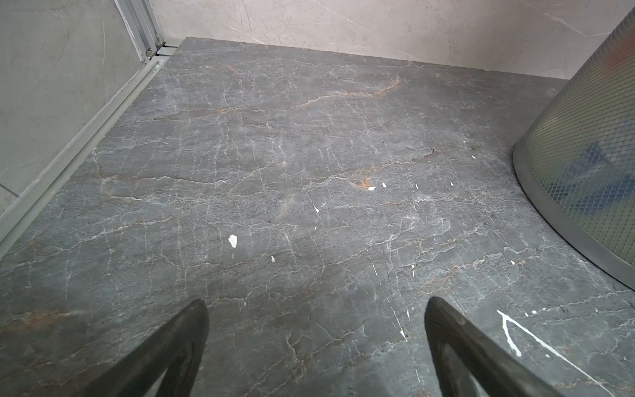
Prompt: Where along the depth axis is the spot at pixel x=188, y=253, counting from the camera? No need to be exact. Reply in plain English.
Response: Its depth is about 0.16 meters.

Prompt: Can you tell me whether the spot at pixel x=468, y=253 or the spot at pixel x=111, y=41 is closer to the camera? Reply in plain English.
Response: Closer: the spot at pixel x=468, y=253

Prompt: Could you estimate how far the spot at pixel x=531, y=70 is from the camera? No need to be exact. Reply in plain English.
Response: Somewhere near 0.42 meters.

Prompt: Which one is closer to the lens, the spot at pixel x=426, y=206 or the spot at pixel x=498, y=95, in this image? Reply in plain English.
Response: The spot at pixel x=426, y=206 is in front.

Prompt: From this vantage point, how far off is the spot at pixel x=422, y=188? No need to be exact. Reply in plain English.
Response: It's 0.22 meters away.

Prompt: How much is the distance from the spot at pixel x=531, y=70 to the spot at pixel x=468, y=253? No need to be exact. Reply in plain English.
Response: Around 0.45 meters.

